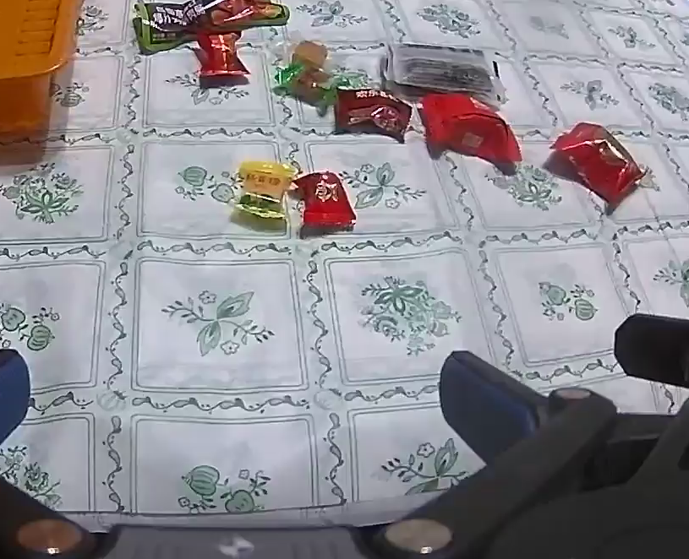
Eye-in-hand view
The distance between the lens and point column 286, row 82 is 0.400 meters.
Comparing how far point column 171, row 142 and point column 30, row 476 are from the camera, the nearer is point column 30, row 476.
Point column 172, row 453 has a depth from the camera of 0.272 meters.
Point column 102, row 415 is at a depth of 0.273 meters.
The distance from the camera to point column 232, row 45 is 0.405 meters.
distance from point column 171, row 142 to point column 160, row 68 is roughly 0.072 meters
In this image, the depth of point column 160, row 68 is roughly 0.401 meters.
